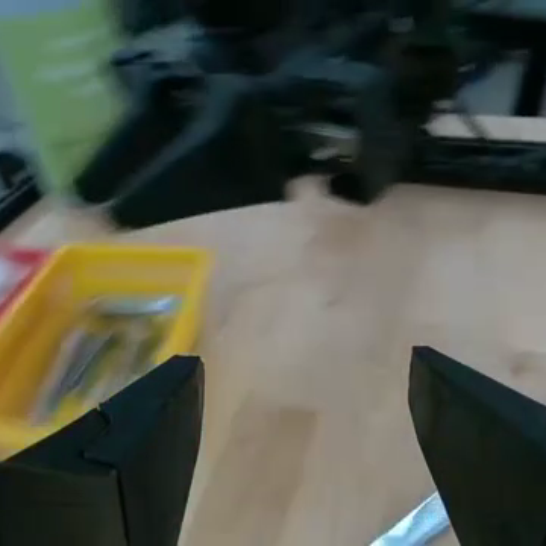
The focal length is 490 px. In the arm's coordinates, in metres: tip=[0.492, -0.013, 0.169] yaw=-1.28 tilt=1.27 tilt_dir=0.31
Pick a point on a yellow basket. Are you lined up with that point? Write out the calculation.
Yellow basket: at (73, 349)
Spot straight below the gripper: below the image
Offset right in the image ≈ -0.149 m
Offset up in the image ≈ 0.166 m
Image right, in the arm's axes = (cos(yaw), sin(yaw)) = (cos(-1.28), sin(-1.28)) = (0.287, -0.958)
Image up, in the arm's axes = (-sin(yaw), cos(yaw)) = (0.958, 0.287)
Move = offset right · image right + offset up · image up = -0.149 · (0.287, -0.958) + 0.166 · (0.958, 0.287) = (0.116, 0.190) m
Goal = tip + move = (0.492, -0.013) + (0.116, 0.190) = (0.608, 0.177) m
Length of the move = √(0.116² + 0.190²) = 0.223 m
Lined up (within 0.02 m)? 0.223 ≥ 0.02, so no
